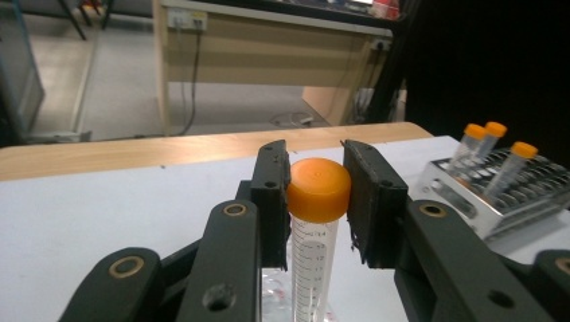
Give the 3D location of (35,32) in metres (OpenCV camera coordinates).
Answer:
(-2.217, -1.144, 2.582)

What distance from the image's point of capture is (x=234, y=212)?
0.07 meters

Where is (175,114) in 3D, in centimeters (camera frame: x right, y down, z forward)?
(-64.5, -27.4, 172.1)

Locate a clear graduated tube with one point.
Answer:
(319, 188)

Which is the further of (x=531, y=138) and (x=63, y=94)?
(x=63, y=94)

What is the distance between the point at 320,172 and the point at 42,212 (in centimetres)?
31.7

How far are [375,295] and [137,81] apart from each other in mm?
2348

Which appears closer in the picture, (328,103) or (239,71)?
(239,71)

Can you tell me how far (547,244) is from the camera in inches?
15.83

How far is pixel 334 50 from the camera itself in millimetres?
1655

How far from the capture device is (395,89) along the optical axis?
60.16 inches

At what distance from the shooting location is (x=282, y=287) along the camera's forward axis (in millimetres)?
270

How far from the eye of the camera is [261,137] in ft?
1.72

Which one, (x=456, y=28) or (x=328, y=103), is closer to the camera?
(x=456, y=28)

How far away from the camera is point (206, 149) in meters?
0.47

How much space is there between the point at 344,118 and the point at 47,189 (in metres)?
1.84

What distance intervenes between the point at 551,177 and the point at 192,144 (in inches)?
20.71

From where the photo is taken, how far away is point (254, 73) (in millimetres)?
1568
